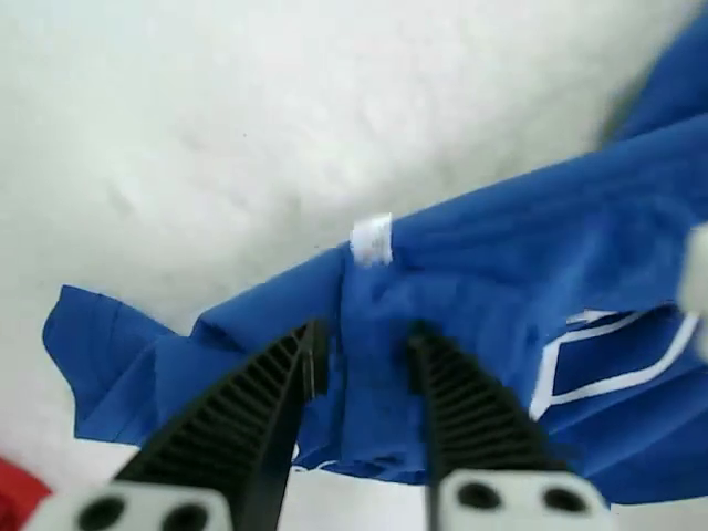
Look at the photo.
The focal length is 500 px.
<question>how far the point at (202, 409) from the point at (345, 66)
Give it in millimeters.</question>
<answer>about 110 mm</answer>
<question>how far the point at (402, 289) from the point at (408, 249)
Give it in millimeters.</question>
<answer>about 12 mm</answer>
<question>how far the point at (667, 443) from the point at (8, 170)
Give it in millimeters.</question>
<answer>about 241 mm</answer>
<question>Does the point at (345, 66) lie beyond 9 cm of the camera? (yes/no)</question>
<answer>yes</answer>
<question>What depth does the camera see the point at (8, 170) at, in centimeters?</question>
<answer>about 16.8 cm</answer>
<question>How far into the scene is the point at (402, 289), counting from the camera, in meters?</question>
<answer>about 0.139 m</answer>
